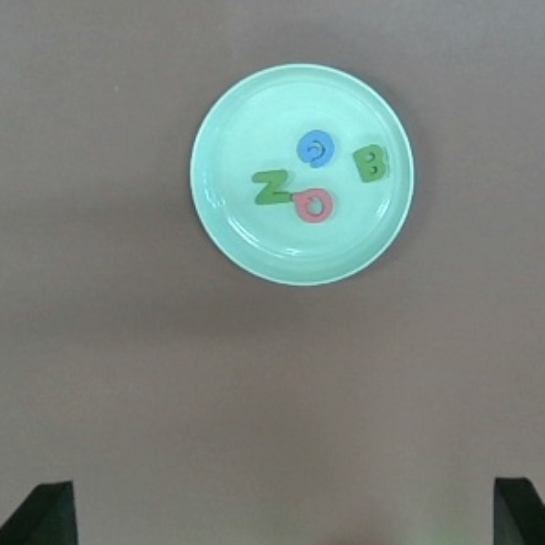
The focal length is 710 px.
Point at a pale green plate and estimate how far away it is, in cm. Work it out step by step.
Pixel: (300, 169)
Opposite edges: (191, 174), (412, 174)
Apparent size = 412 - 191 = 221 px
Physical size ~ 19.7 cm
Depth = focal length * physical size / apparent size = 710 * 19.7 / 221 = 63.3 cm
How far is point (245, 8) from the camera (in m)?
0.620
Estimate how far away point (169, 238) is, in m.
0.671
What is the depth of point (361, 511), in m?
0.730
